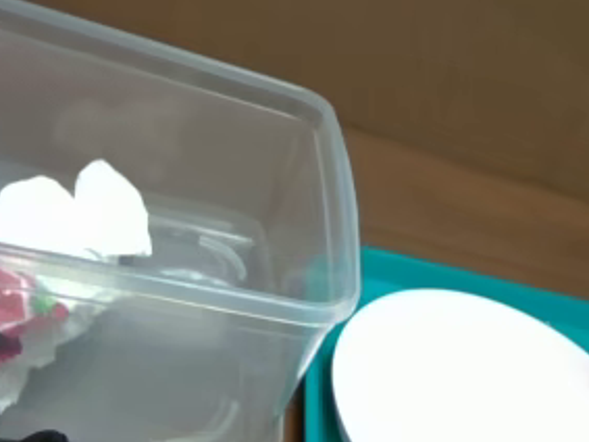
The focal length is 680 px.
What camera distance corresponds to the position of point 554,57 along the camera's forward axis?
0.57 m

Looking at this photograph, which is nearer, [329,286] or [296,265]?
[329,286]

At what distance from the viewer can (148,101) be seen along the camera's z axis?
36.6 centimetres

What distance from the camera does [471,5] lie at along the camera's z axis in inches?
21.76

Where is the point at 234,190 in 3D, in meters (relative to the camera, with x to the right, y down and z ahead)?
(-0.032, -0.017, 0.399)

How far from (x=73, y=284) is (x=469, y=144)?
1.585 feet

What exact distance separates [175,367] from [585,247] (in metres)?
0.44

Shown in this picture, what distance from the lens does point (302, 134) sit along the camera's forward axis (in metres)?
0.36

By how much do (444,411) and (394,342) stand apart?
45 mm

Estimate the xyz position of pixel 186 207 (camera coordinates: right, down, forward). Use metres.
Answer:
(-0.060, -0.008, 0.405)

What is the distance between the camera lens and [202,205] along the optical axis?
1.328 ft

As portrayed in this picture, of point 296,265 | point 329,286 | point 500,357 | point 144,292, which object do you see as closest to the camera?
point 144,292

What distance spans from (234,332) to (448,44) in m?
0.42

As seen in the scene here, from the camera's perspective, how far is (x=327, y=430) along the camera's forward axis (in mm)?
311

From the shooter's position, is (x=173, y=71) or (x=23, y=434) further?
(x=173, y=71)

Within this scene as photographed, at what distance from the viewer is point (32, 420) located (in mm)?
250

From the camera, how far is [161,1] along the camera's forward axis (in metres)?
0.56

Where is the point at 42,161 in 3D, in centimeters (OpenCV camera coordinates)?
(-13.2, -3.2, 38.8)

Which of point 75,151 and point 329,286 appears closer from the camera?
point 329,286

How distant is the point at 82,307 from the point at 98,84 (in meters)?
0.17

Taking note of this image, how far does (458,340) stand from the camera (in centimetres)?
38.0

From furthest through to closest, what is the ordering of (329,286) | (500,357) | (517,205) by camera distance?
(517,205)
(500,357)
(329,286)

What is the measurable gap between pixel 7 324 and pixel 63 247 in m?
0.10
